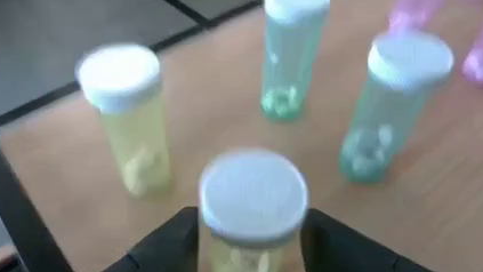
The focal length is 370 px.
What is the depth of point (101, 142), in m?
0.185
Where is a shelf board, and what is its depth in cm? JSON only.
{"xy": [473, 182], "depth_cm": 16.7}
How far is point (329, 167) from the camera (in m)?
0.176
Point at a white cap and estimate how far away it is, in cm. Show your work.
Position in the image: (252, 228)
Edges: (200, 198), (307, 198)
Size in the image = 307 − 200 = 107 px
Physical size ≈ 2.6 cm
Depth = focal length × physical size ÷ size in the image = 370 × 2.6 ÷ 107 = 9.0 cm
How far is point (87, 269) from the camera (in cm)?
14.6
